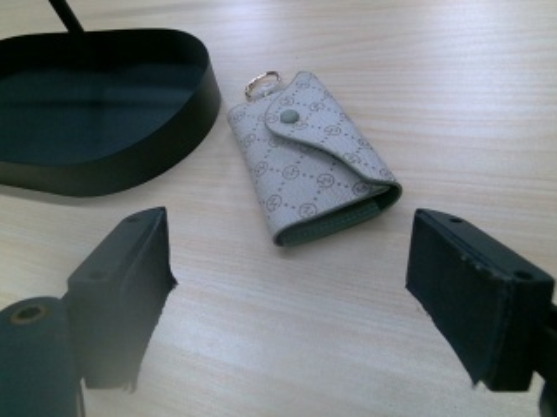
Input: Does the grey patterned key pouch span more than 2 cm in width?
Output: Yes.
Input: Moving the black oval tray @ (61,113) horizontally to reach the grey patterned key pouch: right or left?
Output: Right.
Input: To get the grey patterned key pouch over to the black oval tray @ (61,113), would it have to move closer to the camera or farther from the camera?
Output: Farther.
